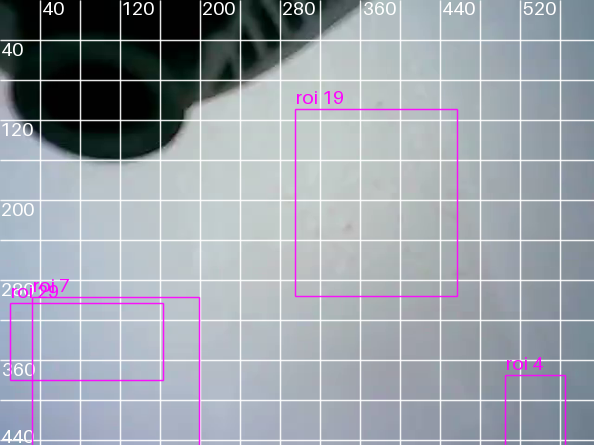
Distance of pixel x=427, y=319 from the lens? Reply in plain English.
In camera coordinates, pixel x=427, y=319 has a depth of 0.283 m.
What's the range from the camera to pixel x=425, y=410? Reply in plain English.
Pixel x=425, y=410 sits 0.283 m from the camera.
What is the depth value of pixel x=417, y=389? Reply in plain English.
The camera is separated from pixel x=417, y=389 by 0.283 m.
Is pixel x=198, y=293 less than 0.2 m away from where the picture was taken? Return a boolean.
False
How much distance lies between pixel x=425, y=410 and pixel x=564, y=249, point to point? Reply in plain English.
A string stretched from pixel x=425, y=410 to pixel x=564, y=249 would measure 0.142 m.
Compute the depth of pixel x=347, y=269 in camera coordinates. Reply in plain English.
Judging by eye, pixel x=347, y=269 is 0.285 m from the camera.
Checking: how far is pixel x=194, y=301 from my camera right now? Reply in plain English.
Pixel x=194, y=301 lies at roughly 0.286 m from the camera.
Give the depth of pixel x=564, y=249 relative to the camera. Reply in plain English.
Measured from the camera, pixel x=564, y=249 is 0.281 m away.
